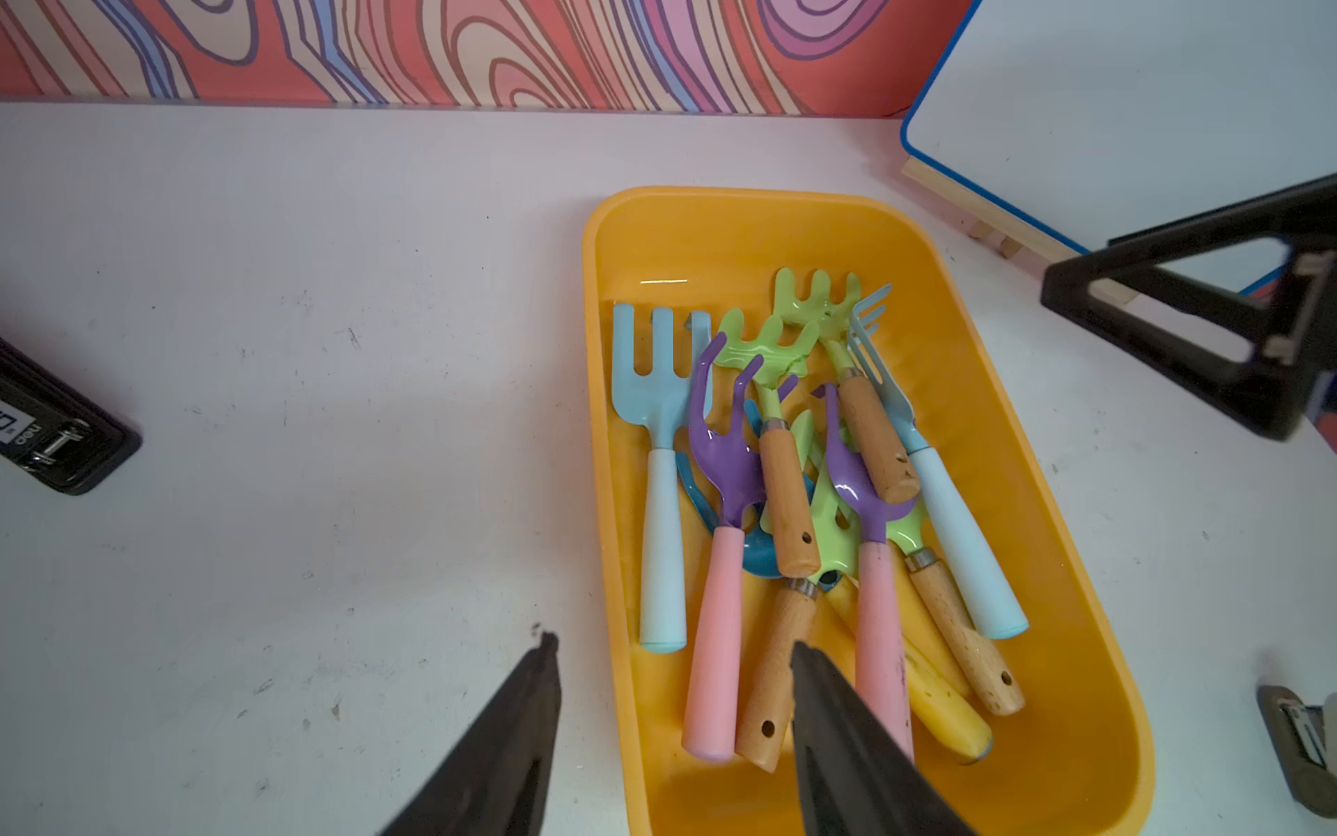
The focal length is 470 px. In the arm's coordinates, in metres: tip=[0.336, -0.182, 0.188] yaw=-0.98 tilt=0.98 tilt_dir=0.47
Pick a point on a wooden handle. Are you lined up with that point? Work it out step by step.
Wooden handle: at (893, 474)
Going straight down, the gripper lands at: (621, 678)
Gap right in the picture ≈ 0.155 m
Gap up in the picture ≈ 0.098 m
Picture right, in the arm's axes = (cos(yaw), sin(yaw)) = (cos(-0.98), sin(-0.98)) = (0.557, -0.830)
Picture up, in the arm's axes = (-sin(yaw), cos(yaw)) = (0.830, 0.557)
Move = gap right × picture right + gap up × picture up = 0.155 × (0.557, -0.830) + 0.098 × (0.830, 0.557) = (0.168, -0.074) m
Target = tip + move = (0.336, -0.182) + (0.168, -0.074) = (0.504, -0.256) m
Distance to move = √(0.168² + (-0.074)²) = 0.184 m
Lined up (within 0.02 m)? 0.184 ≥ 0.02, so no
